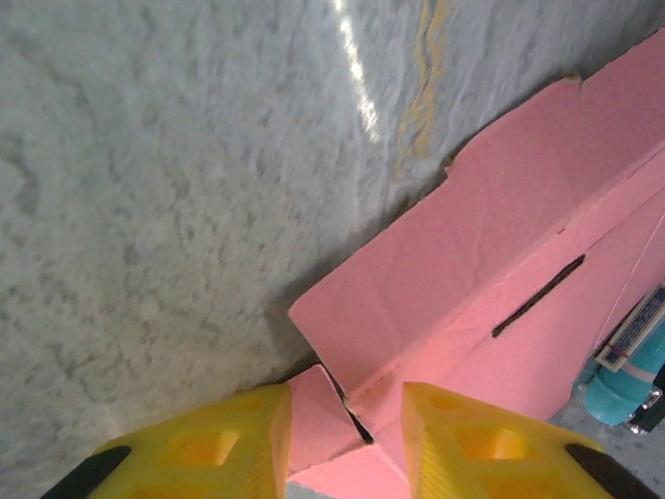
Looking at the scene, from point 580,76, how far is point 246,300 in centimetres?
9.3

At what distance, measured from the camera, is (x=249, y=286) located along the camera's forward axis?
0.070 metres

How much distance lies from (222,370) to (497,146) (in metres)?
0.073

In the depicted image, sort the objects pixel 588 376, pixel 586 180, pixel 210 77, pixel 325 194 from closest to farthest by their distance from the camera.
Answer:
pixel 210 77, pixel 325 194, pixel 586 180, pixel 588 376

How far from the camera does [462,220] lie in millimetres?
86

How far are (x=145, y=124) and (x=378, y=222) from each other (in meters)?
0.047

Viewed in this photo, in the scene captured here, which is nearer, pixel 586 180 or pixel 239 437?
pixel 239 437

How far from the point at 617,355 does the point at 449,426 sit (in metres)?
0.381

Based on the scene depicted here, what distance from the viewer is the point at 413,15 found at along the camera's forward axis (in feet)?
0.197

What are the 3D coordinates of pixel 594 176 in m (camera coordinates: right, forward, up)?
(0.063, 0.100, 0.018)

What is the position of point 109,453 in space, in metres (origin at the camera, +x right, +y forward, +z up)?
(-0.035, 0.061, -0.031)

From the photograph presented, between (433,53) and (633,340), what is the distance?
392 millimetres

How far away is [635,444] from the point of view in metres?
0.701

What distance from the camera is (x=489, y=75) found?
0.254 feet

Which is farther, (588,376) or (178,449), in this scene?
(588,376)

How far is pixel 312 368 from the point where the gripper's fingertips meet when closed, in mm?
11

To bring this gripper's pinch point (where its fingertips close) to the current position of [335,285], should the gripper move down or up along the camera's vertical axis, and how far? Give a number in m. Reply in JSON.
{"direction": "up", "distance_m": 0.028}

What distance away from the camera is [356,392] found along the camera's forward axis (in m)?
0.084

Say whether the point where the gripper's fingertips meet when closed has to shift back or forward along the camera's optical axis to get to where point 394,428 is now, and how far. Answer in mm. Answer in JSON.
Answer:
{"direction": "forward", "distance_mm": 22}

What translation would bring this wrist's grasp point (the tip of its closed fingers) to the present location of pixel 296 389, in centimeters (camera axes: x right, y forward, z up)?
(-1.1, -0.1, 0.4)

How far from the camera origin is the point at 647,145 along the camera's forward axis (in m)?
0.103

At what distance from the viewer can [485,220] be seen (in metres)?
0.089

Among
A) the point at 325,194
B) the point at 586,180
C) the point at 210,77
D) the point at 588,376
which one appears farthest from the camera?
the point at 588,376

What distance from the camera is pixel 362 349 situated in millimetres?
83

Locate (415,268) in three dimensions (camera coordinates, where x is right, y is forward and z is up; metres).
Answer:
(0.016, 0.085, -0.004)

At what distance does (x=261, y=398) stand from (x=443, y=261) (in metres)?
0.047

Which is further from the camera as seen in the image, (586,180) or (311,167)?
(586,180)
